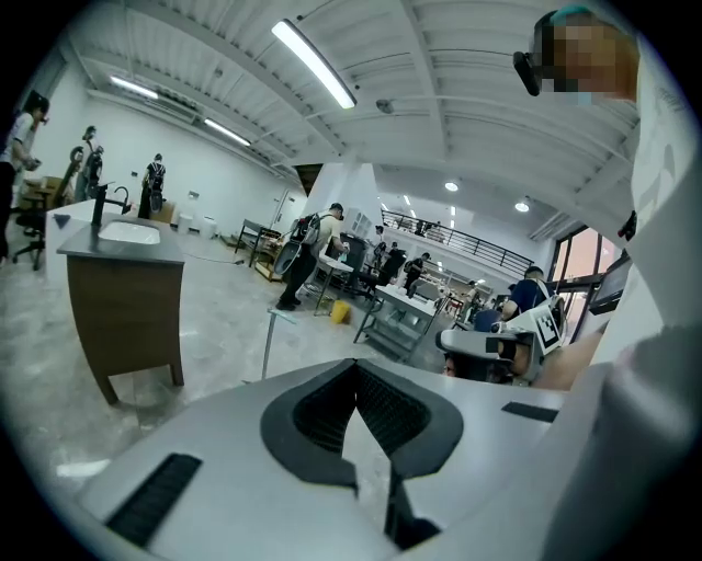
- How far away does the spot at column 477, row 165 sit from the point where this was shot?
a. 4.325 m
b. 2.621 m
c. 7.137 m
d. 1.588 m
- d
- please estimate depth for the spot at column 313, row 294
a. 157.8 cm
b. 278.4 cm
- b
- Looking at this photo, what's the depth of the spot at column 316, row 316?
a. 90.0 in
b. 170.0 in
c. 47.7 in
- a
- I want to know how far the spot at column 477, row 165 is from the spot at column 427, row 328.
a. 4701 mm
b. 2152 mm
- b
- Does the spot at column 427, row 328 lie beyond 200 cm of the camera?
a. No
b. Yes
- a
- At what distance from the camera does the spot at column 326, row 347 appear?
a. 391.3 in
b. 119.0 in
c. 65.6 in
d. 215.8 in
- c
